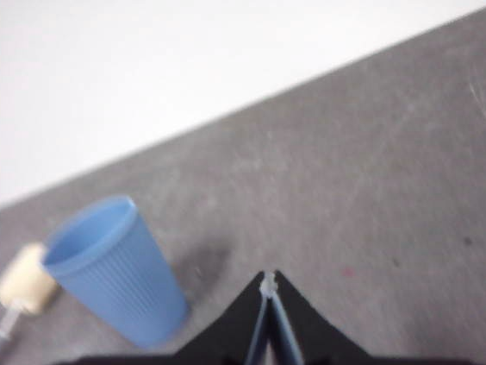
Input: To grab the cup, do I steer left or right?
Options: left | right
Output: left
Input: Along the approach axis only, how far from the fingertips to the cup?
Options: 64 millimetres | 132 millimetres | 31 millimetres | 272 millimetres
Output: 132 millimetres
